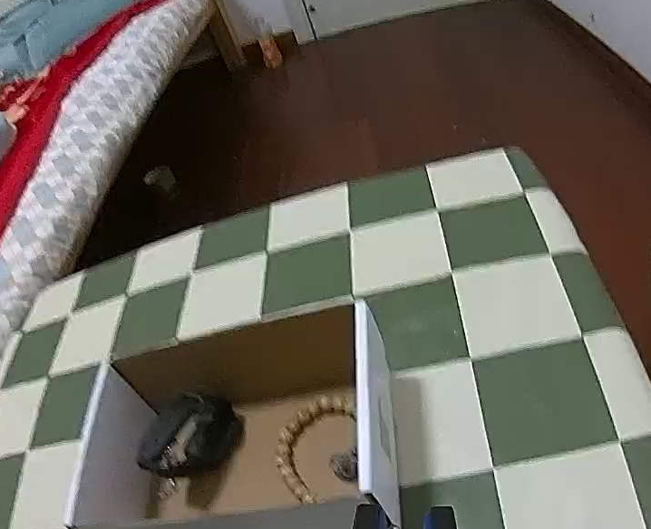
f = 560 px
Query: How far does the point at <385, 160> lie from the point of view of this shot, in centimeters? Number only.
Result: 139.3
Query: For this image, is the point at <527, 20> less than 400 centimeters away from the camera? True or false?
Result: True.
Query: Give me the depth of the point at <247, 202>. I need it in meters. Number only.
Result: 1.447
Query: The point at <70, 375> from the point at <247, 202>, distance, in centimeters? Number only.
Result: 100.8
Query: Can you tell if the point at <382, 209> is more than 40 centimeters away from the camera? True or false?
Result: True.
